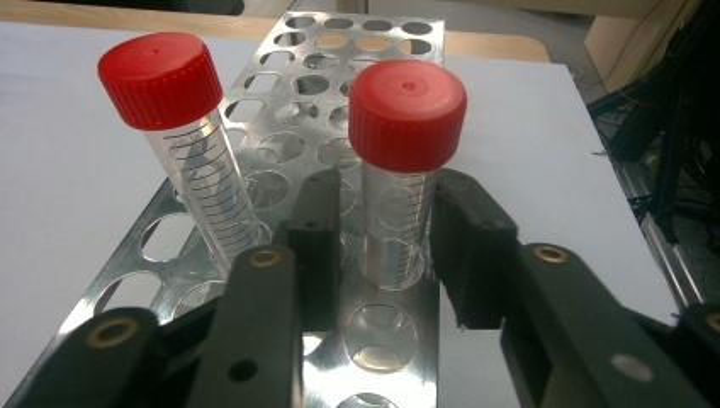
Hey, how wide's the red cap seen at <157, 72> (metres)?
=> 0.020 m
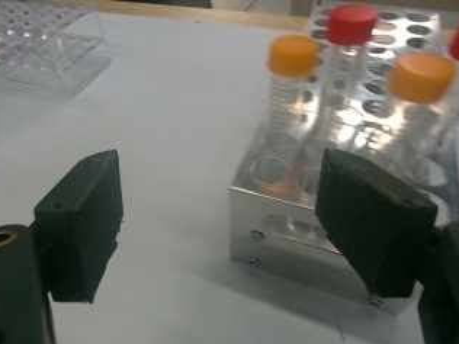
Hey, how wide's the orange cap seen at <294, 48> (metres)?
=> 0.019 m
